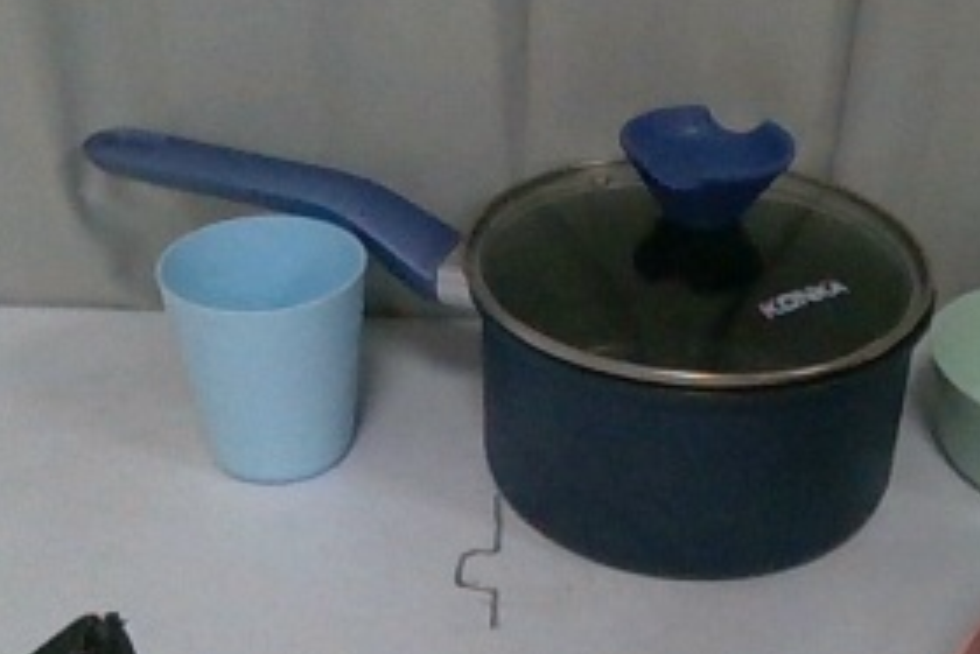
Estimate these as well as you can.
Question: open gripper how much for the light blue cup?
A. 111mm
B. 36mm
C. 194mm
D. 64mm
Answer: D. 64mm

